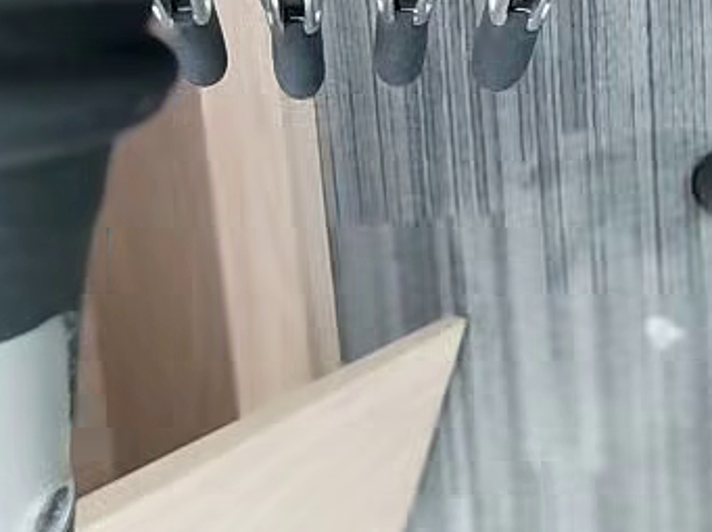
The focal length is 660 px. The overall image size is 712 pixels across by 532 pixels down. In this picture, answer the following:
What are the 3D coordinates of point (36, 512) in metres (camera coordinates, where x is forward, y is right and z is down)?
(0.076, -0.038, 0.029)

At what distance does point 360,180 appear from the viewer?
735mm

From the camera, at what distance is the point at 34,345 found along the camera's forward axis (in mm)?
62

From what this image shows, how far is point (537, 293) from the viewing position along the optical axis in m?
0.67

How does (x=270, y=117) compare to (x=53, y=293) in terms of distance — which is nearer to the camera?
(x=53, y=293)

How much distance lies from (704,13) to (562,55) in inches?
4.40

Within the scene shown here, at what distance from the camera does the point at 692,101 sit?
59.0 centimetres

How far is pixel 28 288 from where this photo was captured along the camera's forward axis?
0.191ft

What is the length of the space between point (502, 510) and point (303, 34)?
26.07 inches

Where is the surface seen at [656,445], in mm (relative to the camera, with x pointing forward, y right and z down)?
(653, 272, 163)

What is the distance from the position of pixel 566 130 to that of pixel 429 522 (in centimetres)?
45.0

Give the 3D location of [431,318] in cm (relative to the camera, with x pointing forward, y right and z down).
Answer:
(72.6, 8.0, 5.6)

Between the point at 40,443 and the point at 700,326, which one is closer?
the point at 40,443

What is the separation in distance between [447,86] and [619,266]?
0.24 metres

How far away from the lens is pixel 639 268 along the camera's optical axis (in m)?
0.63

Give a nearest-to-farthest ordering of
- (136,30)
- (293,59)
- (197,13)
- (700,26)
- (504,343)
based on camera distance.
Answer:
(136,30) < (197,13) < (293,59) < (700,26) < (504,343)

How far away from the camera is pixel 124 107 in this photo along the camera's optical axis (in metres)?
0.06

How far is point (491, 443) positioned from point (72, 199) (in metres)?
0.71

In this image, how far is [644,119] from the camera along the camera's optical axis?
607 millimetres

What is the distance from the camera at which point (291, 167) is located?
2.307ft

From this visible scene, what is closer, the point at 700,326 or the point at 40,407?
the point at 40,407

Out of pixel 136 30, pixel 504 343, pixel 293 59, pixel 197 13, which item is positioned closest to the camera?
pixel 136 30

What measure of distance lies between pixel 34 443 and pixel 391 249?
0.67 m
